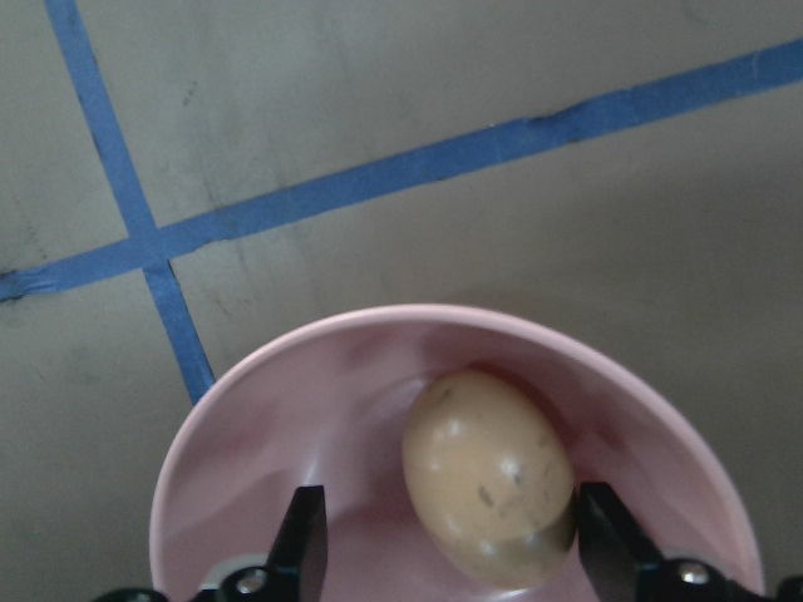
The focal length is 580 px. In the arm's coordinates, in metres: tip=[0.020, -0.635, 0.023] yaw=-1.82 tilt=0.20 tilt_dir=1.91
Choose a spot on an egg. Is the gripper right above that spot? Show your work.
Egg: pixel (491, 477)
Where the gripper would land: (449, 511)
Gap right in the picture ~ 0.011 m
Gap up in the picture ~ 0.021 m
Picture right, in the arm's axes = (cos(yaw), sin(yaw)) = (cos(-1.82), sin(-1.82)) = (-0.247, -0.969)
Picture up, in the arm's axes = (-sin(yaw), cos(yaw)) = (0.969, -0.247)
Move = gap right * picture right + gap up * picture up = 0.011 * (-0.247, -0.969) + 0.021 * (0.969, -0.247) = (0.018, -0.016) m
Target = tip + move = (0.020, -0.635) + (0.018, -0.016) = (0.038, -0.651) m
Length of the move = sqrt(0.018**2 + (-0.016)**2) = 0.024 m
Lined up (within 0.02 m)? 0.024 >= 0.02, so no
